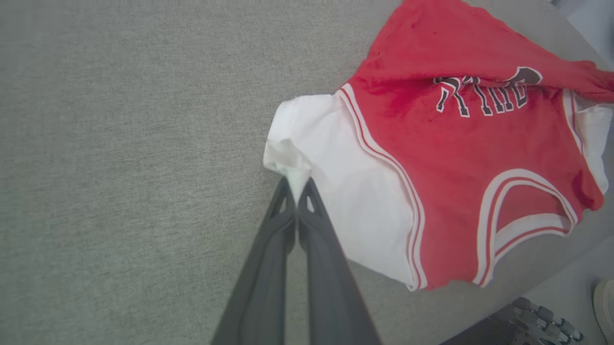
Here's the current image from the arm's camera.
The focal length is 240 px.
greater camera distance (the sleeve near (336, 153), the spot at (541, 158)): spot at (541, 158)
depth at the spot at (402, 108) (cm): 21.6
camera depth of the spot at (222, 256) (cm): 15.2
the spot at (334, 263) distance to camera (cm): 6.4
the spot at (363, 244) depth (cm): 17.0
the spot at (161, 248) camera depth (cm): 14.6
